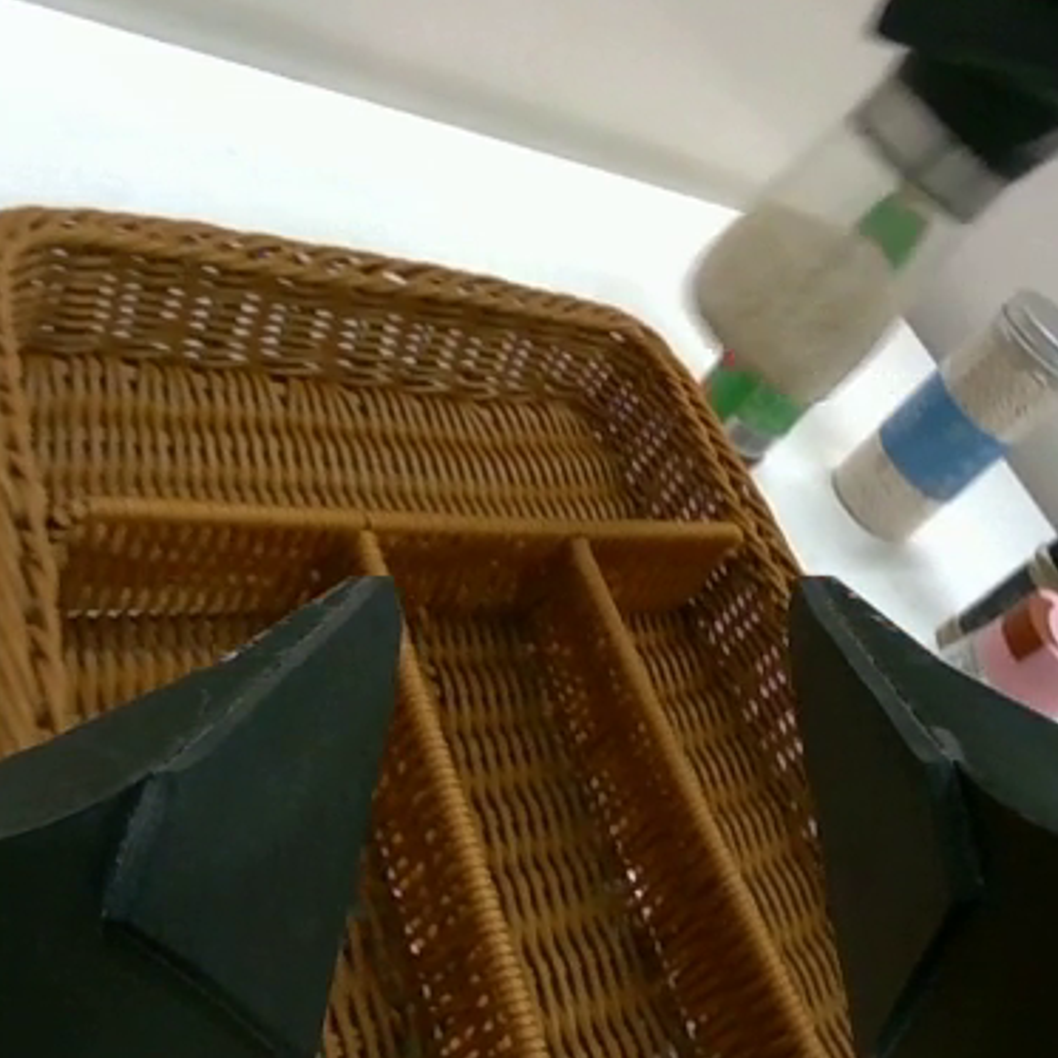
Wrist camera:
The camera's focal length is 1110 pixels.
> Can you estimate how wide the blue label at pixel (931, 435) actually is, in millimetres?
Roughly 54 millimetres.
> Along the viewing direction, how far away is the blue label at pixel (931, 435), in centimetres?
59.4 centimetres, roughly.
